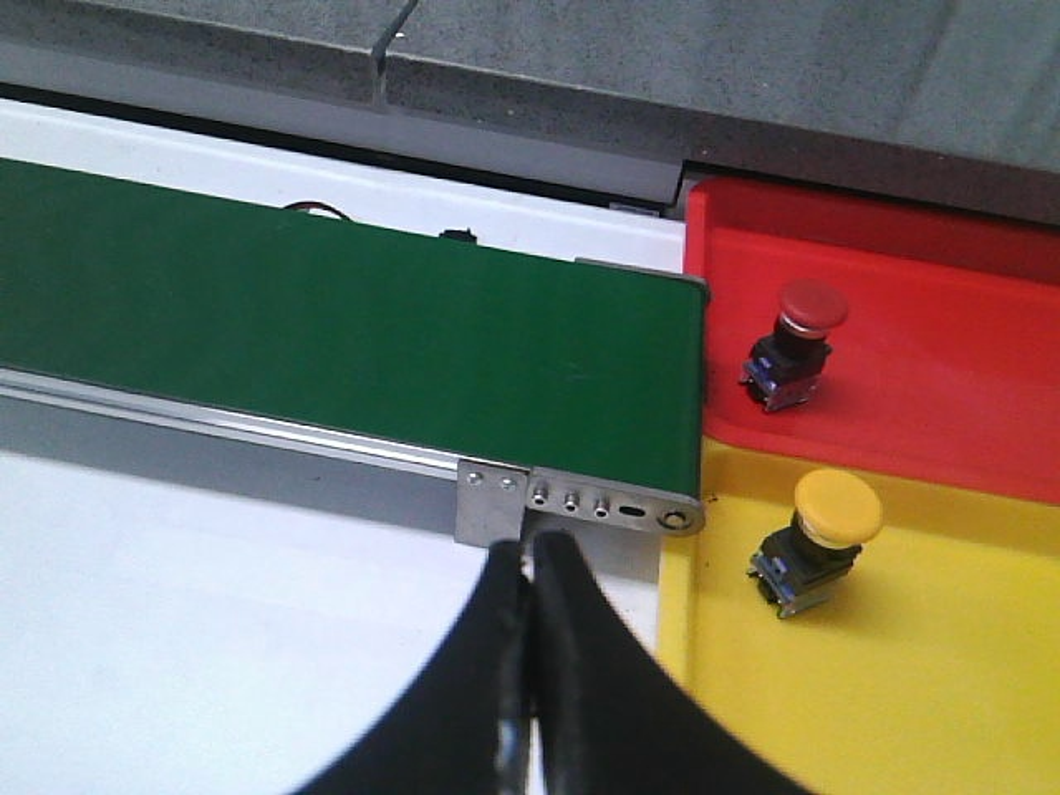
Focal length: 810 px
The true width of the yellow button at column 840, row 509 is 37 mm.
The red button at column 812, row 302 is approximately 35 mm in width.
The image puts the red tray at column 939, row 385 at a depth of 518 mm.
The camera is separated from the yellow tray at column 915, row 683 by 384 mm.
